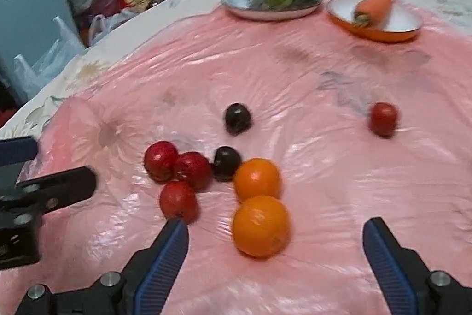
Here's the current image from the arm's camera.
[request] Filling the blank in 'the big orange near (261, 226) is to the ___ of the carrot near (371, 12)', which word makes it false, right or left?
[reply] right
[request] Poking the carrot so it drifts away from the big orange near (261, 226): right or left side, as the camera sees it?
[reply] left
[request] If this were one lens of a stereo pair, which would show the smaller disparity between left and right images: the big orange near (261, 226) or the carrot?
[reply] the carrot
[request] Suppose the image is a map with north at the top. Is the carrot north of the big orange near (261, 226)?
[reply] yes
